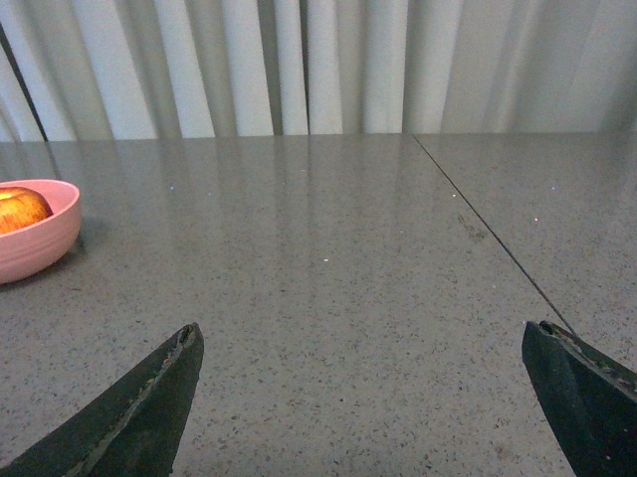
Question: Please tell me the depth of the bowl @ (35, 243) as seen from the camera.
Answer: 12.0 inches

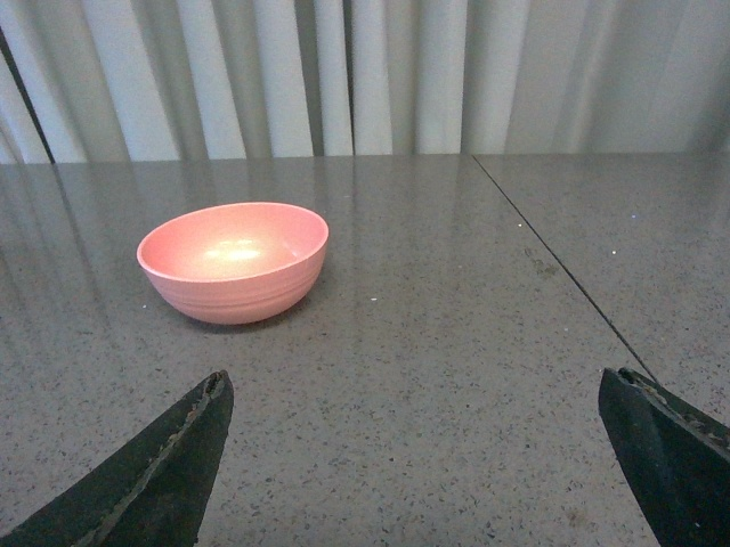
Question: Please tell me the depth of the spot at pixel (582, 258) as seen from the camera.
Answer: 16.5 inches

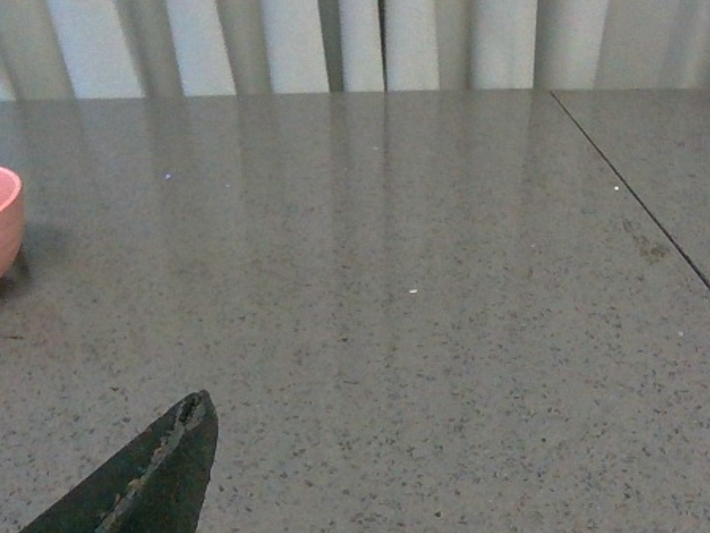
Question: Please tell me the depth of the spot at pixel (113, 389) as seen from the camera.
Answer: 11.7 inches

